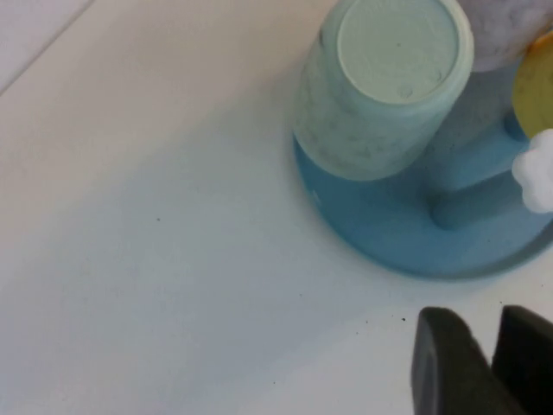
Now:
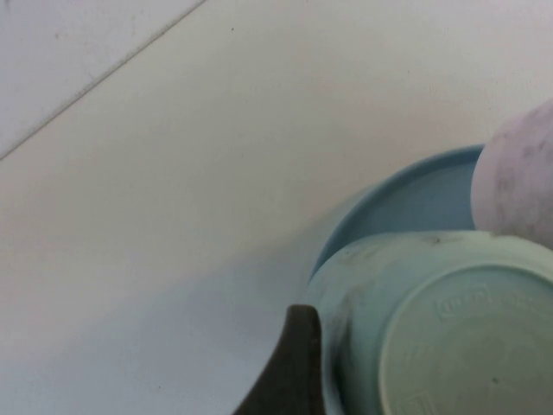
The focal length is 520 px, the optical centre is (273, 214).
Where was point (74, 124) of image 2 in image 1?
[100, 18]
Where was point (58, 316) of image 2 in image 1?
[115, 162]
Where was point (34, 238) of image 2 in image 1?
[86, 108]
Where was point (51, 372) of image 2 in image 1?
[117, 201]
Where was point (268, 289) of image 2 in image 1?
[266, 122]
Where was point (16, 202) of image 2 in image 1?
[67, 84]
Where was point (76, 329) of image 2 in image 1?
[130, 169]
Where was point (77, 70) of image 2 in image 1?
out of view
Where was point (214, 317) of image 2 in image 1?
[230, 148]
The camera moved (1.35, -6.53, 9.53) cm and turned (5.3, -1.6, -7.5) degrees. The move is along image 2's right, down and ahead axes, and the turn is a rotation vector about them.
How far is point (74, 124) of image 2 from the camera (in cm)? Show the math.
Match in image 1: (100, 18)
Lens distortion: small
Corrected for the turn = (100, 18) rotated by (-5.3, 1.6, 7.5) degrees = (144, 54)
Parallax in x = 144 - 74 = 70 px
Pixels from centre = 144 - 273 = -129 px
Depth = (focal length · move right - pixels from centre · move ahead) / parallax = (520 · 1.35 - (-129) · 9.53) / 70 = (702 - (-1229.37)) / 70 = 1931.37 / 70 = 27.6 cm
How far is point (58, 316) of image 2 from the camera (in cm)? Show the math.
Match in image 1: (115, 162)
Lens distortion: small
Corrected for the turn = (115, 162) rotated by (-5.3, 1.6, 7.5) degrees = (137, 191)
Parallax in y = 191 - 316 = -125 px
Pixels from centre = 191 - 214 = -23 px
Depth = (focal length · move down - pixels from centre · move ahead) / parallax = (520 · (-6.53) - (-23) · 9.53) / (-125) = (-3395.6 - (-219.19)) / (-125) = -3176.41 / (-125) = 25.4 cm
